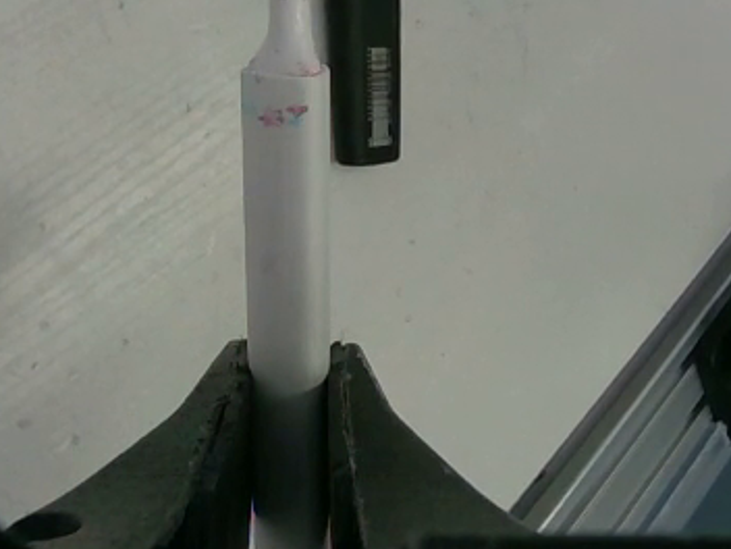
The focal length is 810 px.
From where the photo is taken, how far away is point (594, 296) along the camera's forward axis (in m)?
0.374

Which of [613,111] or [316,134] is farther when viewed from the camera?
[613,111]

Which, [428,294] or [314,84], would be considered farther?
[428,294]

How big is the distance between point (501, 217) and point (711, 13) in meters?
0.179

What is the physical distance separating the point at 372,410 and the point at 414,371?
0.201 meters

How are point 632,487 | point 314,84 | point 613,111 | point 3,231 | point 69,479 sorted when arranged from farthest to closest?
point 632,487
point 613,111
point 69,479
point 3,231
point 314,84

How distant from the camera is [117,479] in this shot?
0.286 ft

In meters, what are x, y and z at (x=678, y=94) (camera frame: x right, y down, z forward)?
(0.153, -0.088, 0.394)

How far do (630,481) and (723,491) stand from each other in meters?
0.097

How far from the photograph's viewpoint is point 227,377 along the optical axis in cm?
12.3

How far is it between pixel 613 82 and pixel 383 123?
0.482ft

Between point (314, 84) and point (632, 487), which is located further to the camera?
point (632, 487)

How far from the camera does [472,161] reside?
31.2 cm

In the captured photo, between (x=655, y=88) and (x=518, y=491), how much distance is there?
19.7 centimetres

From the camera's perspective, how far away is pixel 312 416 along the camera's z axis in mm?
121

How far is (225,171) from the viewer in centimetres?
24.6

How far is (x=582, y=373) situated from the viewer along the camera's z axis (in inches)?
14.83

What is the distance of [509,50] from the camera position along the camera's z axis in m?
0.316

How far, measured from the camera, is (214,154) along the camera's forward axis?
243 millimetres

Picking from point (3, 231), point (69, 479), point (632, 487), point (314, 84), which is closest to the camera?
point (314, 84)

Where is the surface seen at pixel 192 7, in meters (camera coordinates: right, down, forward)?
(-0.051, -0.078, 0.231)

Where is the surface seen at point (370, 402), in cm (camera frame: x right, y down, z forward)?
(0.1, 1.8, 11.4)

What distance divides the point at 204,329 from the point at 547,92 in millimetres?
176
